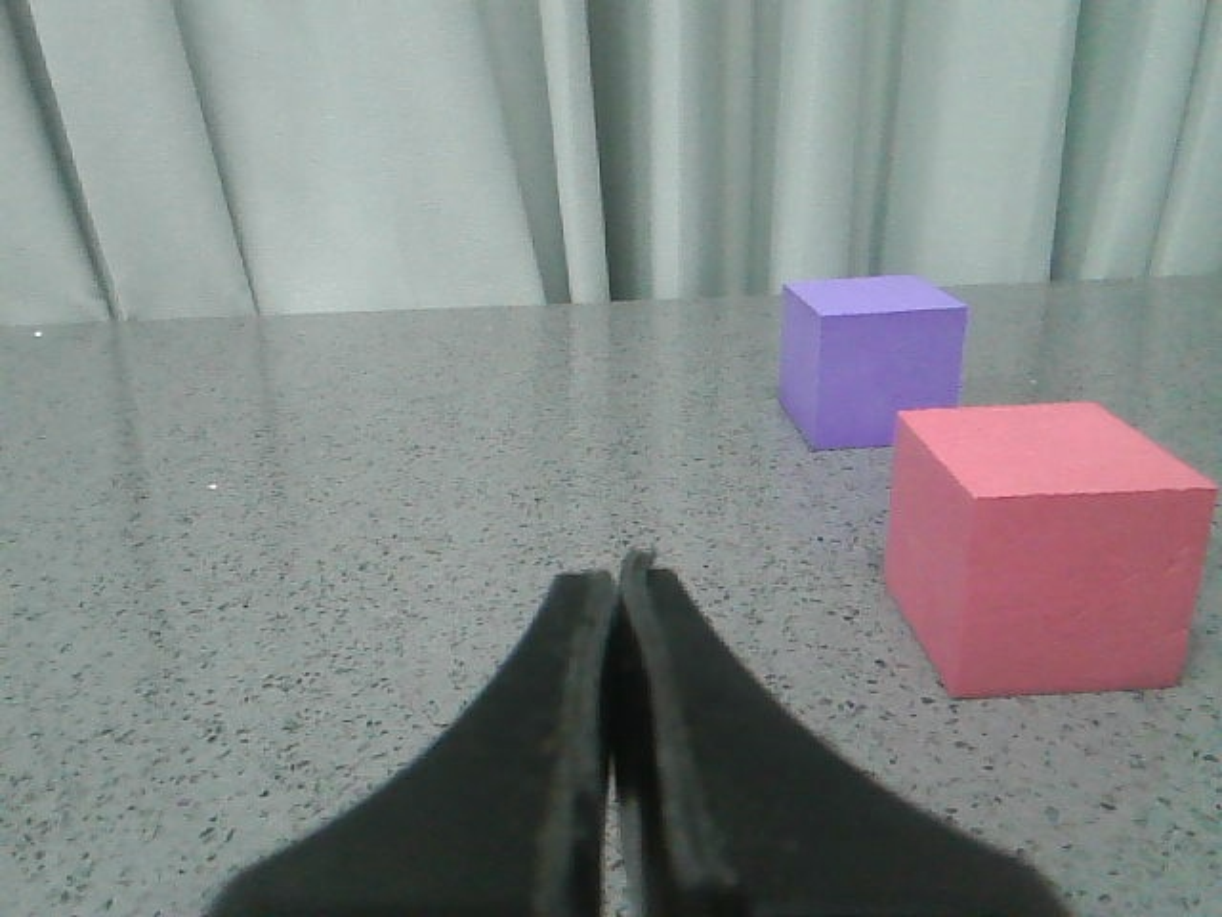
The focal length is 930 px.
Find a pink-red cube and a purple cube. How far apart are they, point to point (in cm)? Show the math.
Pink-red cube: pixel (1039, 543), depth ≈ 22.9 cm
Purple cube: pixel (873, 358), depth ≈ 38.2 cm
Difference in the image plane ≈ 5.5 cm
Depth difference = 38.2 - 22.9 = 15.3 cm
Distance = √(difference in the image plane² + depth difference²) = √(5.5² + 15.3²) = 16.3 cm
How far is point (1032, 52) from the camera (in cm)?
59.5
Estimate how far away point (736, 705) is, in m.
0.081
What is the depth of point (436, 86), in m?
0.580
